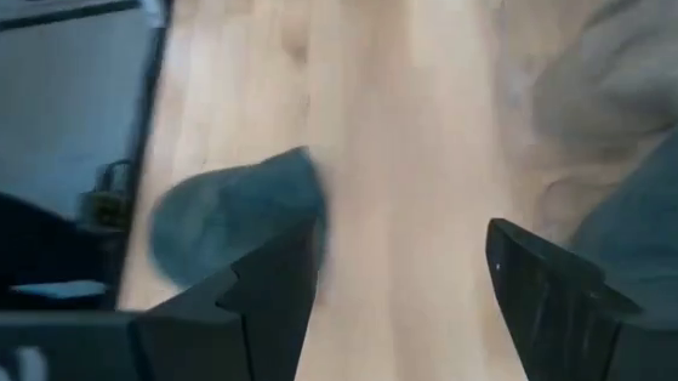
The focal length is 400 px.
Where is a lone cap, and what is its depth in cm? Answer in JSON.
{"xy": [241, 214], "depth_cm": 44.4}
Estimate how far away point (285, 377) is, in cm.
7.7
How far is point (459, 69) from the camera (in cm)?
51.4
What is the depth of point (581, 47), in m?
0.420
